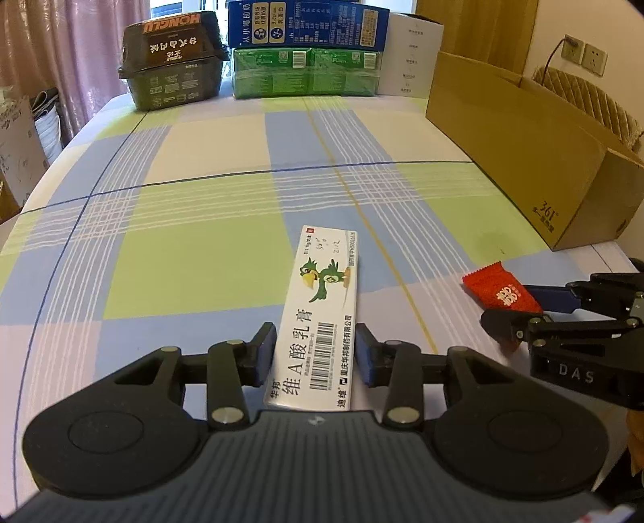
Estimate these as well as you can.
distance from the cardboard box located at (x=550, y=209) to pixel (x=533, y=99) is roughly 12.3 centimetres
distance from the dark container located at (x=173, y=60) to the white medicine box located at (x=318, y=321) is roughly 48.6 centimetres
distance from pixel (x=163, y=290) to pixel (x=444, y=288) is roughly 20.7 centimetres
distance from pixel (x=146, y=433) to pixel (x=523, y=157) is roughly 38.3 centimetres
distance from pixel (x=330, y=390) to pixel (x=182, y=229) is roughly 18.7 centimetres
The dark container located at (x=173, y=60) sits 37.8 centimetres from the camera.
